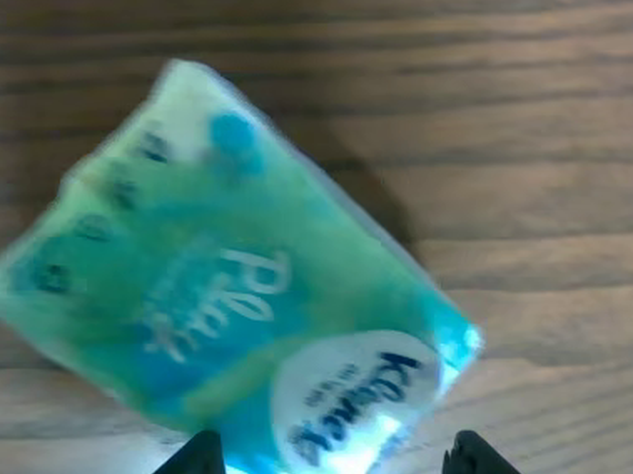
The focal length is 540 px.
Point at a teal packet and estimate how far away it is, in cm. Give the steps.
Location: (202, 279)
Endpoints: (74, 167), (382, 451)
Apparent span = √((382 − 74)² + (451 − 167)²) = 419 px
True span ≈ 6.8 cm
Distance from the camera = focal length × true span / apparent span = 540 × 6.8 / 419 = 8.8 cm
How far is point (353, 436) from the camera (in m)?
0.093
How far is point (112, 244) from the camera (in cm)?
8.4
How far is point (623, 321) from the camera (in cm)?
14.3
